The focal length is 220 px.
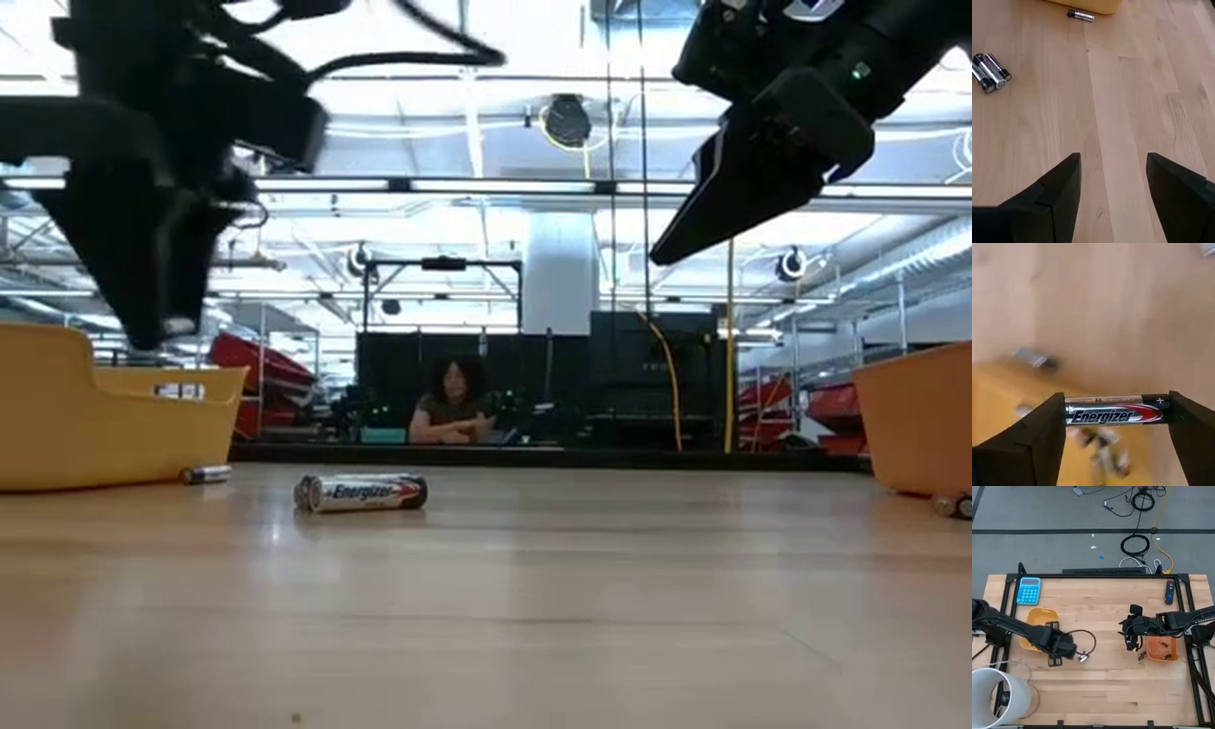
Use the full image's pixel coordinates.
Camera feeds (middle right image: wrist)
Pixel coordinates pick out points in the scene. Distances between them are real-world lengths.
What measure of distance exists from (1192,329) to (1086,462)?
0.160m

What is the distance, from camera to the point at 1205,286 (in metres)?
0.153

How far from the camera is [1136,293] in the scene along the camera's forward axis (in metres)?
0.167

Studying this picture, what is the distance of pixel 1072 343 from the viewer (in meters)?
0.193

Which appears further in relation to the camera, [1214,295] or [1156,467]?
[1156,467]

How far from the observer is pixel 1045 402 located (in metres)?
0.092

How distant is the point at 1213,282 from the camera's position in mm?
151

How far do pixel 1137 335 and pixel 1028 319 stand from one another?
0.099 metres

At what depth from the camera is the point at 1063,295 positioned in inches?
7.24

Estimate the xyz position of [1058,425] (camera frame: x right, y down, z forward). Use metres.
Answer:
(-0.013, 0.023, 0.082)

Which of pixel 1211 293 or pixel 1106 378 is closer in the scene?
pixel 1211 293

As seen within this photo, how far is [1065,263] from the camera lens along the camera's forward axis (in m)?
0.177

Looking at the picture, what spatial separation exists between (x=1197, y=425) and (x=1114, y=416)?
0.032 m

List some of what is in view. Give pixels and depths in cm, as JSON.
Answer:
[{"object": "silver-and-black Energizer AA battery", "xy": [1114, 411], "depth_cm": 8.9}]

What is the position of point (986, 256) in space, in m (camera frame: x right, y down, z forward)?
(-0.094, -0.095, 0.194)

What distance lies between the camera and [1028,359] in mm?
209

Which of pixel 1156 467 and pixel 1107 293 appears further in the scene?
pixel 1156 467
